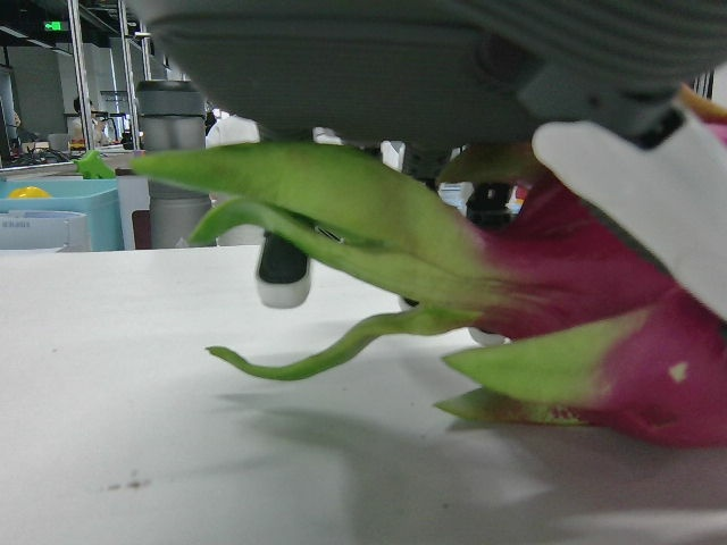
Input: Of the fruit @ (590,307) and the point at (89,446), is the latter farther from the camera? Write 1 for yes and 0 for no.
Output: 1
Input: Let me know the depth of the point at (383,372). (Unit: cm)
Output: Around 22 cm
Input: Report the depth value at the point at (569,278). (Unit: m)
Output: Around 0.13 m
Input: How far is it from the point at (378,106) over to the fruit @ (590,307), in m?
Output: Around 0.08 m
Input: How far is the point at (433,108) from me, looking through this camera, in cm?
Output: Around 9 cm
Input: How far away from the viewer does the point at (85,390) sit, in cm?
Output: Around 21 cm
